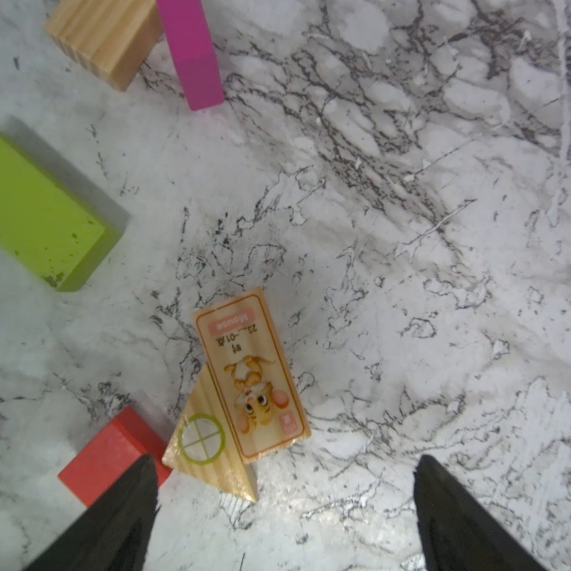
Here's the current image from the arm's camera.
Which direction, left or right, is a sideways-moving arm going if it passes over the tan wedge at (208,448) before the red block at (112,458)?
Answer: left
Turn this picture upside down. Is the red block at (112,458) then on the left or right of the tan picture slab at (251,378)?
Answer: right
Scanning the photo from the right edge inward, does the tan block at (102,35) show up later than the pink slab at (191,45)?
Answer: yes
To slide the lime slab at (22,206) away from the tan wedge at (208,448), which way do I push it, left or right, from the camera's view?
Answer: left
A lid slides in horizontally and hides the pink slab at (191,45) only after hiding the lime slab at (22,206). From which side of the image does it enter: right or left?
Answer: left
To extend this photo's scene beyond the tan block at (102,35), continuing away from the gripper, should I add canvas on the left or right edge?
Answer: left
